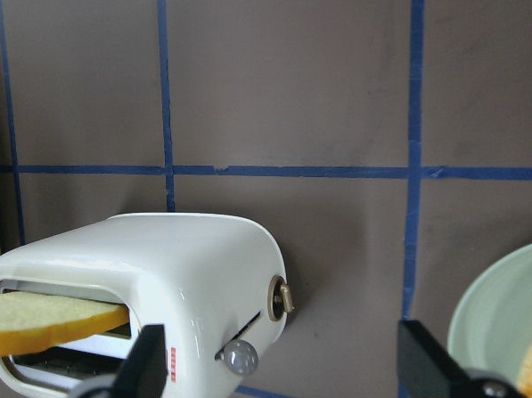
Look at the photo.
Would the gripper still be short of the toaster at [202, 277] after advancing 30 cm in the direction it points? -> Nope
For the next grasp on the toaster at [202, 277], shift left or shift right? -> Left
